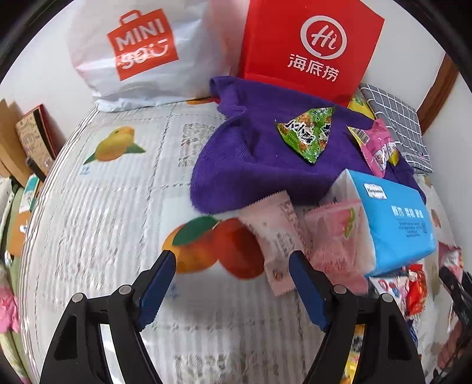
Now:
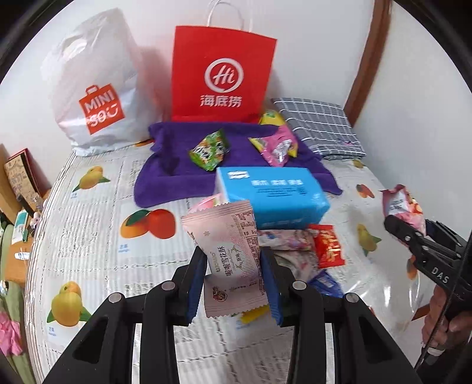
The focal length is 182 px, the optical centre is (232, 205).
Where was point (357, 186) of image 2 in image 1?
[431, 211]
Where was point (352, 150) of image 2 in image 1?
[425, 164]
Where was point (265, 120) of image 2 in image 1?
[354, 107]
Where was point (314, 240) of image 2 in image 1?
[409, 283]
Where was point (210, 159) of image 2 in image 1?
[312, 145]
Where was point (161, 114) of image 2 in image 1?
[230, 66]
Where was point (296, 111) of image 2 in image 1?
[382, 105]
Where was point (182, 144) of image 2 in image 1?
[259, 112]
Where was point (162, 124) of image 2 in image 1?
[231, 79]
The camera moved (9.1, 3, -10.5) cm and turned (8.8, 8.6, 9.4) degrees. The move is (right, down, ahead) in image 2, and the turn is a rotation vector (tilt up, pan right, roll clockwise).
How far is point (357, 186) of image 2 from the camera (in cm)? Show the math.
In image 1: (431, 211)
Lens distortion: too large to triangulate
Estimated depth ≈ 38.7 cm
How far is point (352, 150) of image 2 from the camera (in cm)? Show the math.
In image 1: (425, 164)
Lens distortion: too large to triangulate
Estimated depth ≈ 47.8 cm
